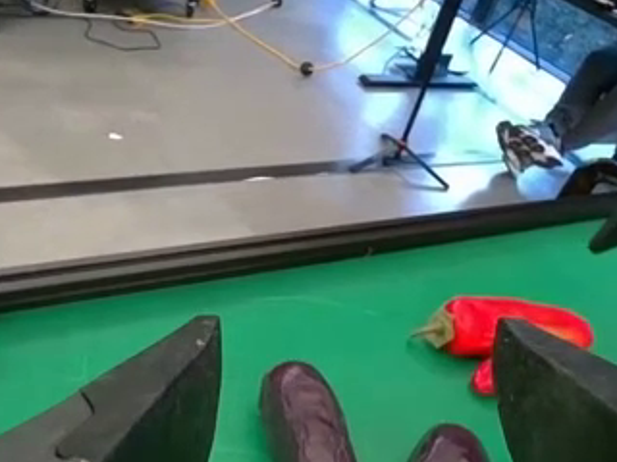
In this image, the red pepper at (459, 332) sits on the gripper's right.
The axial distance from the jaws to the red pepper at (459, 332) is 0.258 metres.
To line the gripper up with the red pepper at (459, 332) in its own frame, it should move 0.099 metres to the right and 0.132 metres down.
